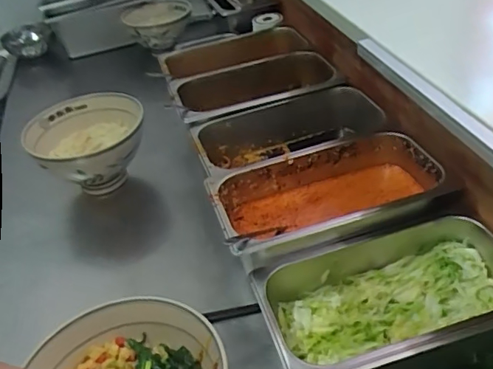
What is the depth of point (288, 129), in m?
0.846
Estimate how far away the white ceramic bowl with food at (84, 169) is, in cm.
94.9
